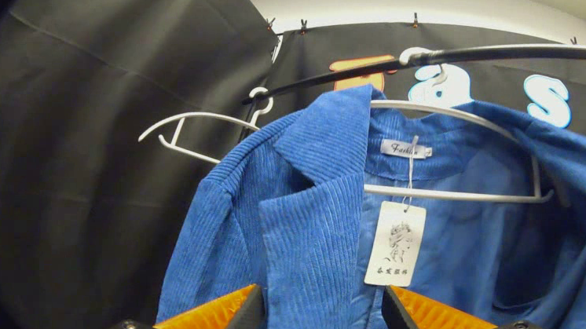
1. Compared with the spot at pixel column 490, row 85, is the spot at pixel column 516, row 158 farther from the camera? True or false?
False
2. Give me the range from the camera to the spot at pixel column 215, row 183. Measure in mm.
That's 242 mm.
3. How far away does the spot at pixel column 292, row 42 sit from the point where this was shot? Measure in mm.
Roughly 1094 mm from the viewpoint.
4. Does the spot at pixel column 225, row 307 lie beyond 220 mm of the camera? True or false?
False
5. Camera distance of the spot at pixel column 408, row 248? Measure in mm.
Roughly 241 mm.
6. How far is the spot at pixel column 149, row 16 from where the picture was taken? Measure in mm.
It's roughly 501 mm from the lens.
